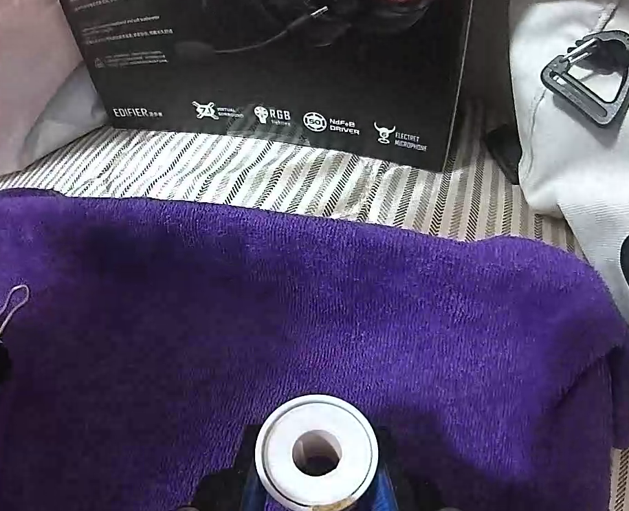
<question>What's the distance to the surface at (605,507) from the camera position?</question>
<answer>7.4 cm</answer>
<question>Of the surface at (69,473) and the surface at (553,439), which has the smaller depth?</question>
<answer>the surface at (553,439)</answer>
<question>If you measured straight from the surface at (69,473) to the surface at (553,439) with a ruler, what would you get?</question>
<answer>15.8 cm</answer>
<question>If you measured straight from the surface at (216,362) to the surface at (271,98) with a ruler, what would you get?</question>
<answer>13.0 cm</answer>
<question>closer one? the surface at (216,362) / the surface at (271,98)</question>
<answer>the surface at (216,362)</answer>
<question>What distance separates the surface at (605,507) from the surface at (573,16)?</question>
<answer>16.3 cm</answer>
